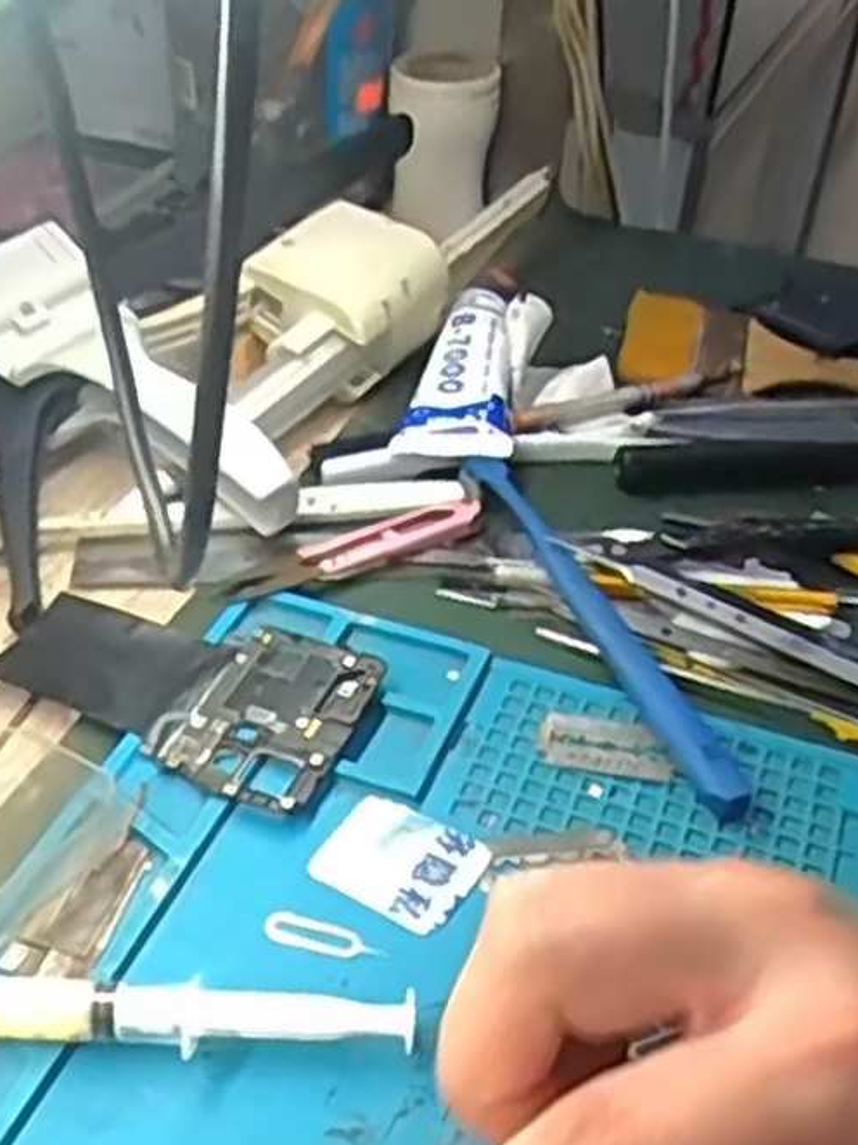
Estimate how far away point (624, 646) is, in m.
0.40
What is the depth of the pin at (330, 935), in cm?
31.7
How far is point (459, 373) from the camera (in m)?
0.49
